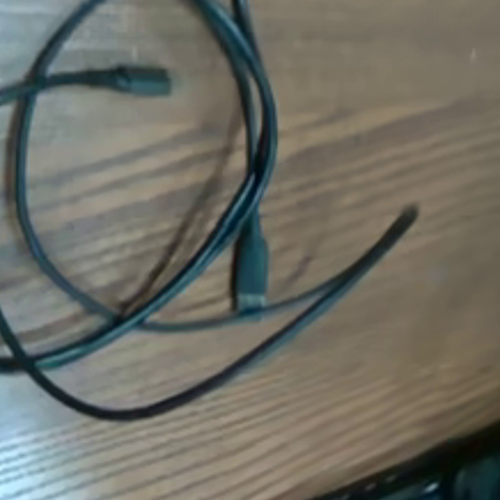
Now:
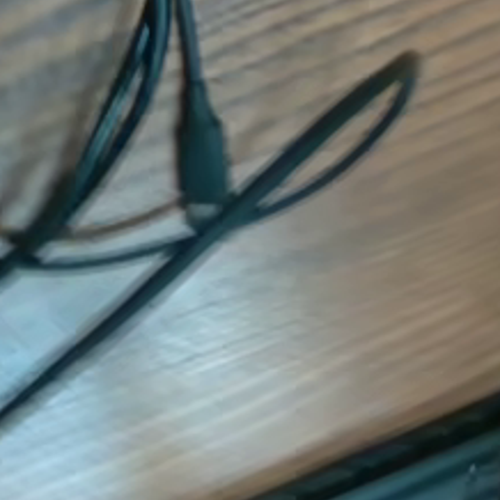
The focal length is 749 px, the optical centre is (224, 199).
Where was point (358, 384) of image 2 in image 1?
[317, 444]
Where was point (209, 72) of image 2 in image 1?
[261, 210]
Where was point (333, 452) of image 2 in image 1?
[294, 499]
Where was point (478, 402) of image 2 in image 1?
[390, 469]
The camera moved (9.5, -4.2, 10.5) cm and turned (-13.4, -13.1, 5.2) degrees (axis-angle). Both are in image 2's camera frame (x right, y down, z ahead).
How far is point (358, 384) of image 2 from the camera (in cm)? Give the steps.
In image 1: (317, 444)
Lens distortion: small
Corrected for the turn = (317, 444) rotated by (13.4, 13.1, -5.2) degrees = (506, 252)
Disparity in x = 506 - 358 = 148 px
Pixels from centre = 506 - 224 = 282 px
Depth = (focal length * move right - pixels from centre * move ahead) / disparity = (749 * 9.5 - 282 * 10.5) / 148 = (7115.5 - 2961) / 148 = 4154.5 / 148 = 28.1 cm
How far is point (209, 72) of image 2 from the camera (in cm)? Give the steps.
In image 1: (261, 210)
Lens distortion: small
Corrected for the turn = (261, 210) rotated by (13.4, 13.1, -5.2) degrees = (434, 17)
Disparity in x = 434 - 209 = 225 px
Pixels from centre = 434 - 224 = 210 px
Depth = (focal length * move right - pixels from centre * move ahead) / disparity = (749 * 9.5 - 210 * 10.5) / 225 = (7115.5 - 2205) / 225 = 4910.5 / 225 = 21.8 cm
